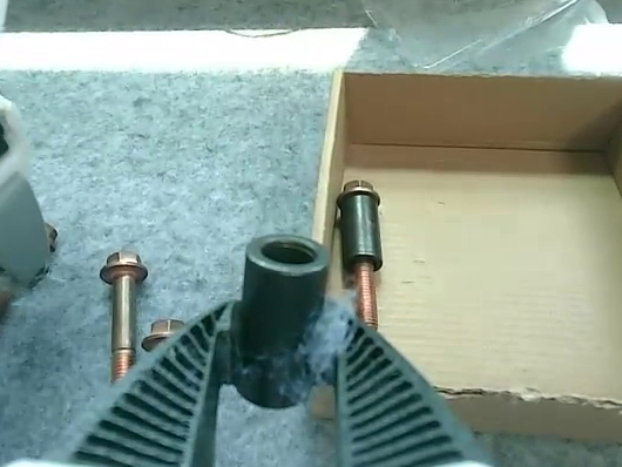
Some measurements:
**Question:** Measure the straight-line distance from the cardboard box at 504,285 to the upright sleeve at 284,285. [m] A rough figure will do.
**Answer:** 0.16 m

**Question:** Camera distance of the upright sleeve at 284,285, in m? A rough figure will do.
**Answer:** 0.11 m

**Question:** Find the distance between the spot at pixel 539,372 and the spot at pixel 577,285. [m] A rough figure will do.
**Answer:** 0.05 m

